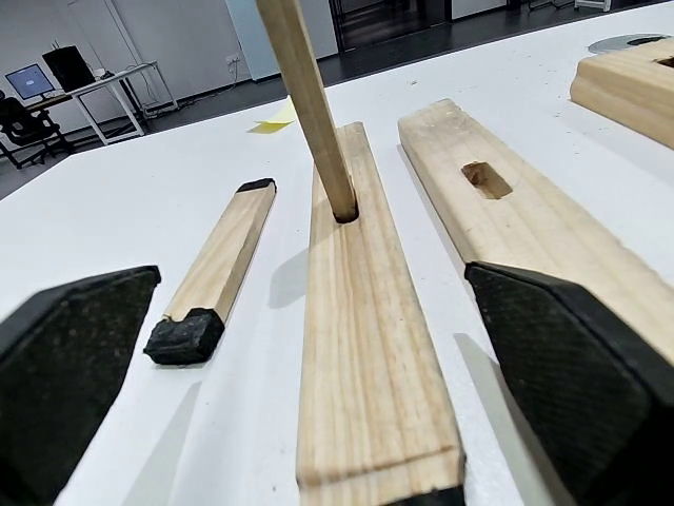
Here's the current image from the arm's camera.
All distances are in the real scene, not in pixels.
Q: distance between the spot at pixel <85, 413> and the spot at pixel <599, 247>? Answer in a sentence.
In the real scene, the spot at pixel <85, 413> and the spot at pixel <599, 247> are separated by 14.8 cm, point to point.

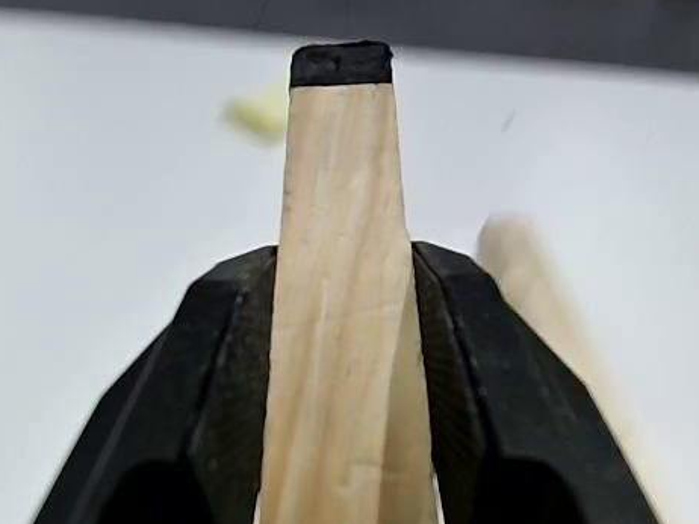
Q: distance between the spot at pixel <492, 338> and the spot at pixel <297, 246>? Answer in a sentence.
In the real scene, the spot at pixel <492, 338> and the spot at pixel <297, 246> are separated by 4.6 cm, point to point.

